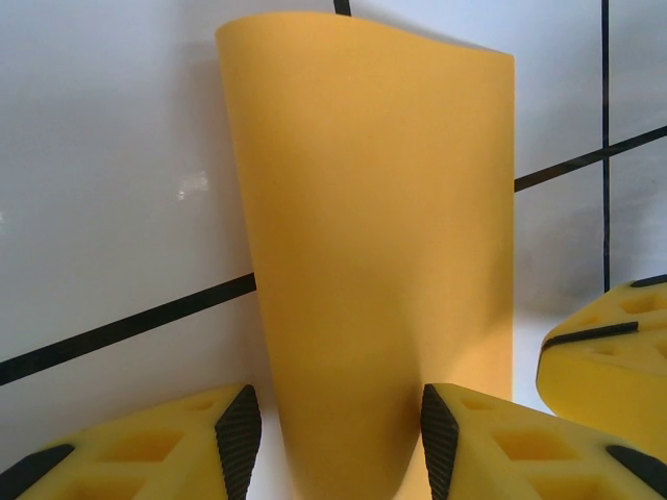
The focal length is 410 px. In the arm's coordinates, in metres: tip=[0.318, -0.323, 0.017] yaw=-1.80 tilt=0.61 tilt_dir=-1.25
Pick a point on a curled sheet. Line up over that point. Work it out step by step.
Curled sheet: pixel (373, 129)
Where the gripper would land: (337, 402)
Offset right in the image ≈ 0.004 m
Offset up in the image ≈ 0.059 m
Image right, in the arm's axes = (cos(yaw), sin(yaw)) = (cos(-1.80), sin(-1.80)) = (-0.227, -0.974)
Image up, in the arm's axes = (-sin(yaw), cos(yaw)) = (0.974, -0.227)
Move = offset right × image right + offset up × image up = 0.004 × (-0.227, -0.974) + 0.059 × (0.974, -0.227) = (0.057, -0.017) m
Target = tip + move = (0.318, -0.323) + (0.057, -0.017) = (0.375, -0.340) m
Distance to move = √(0.057² + (-0.017)²) = 0.059 m
Lined up before the move (within 0.02 m)? 0.059 ≥ 0.02, so no
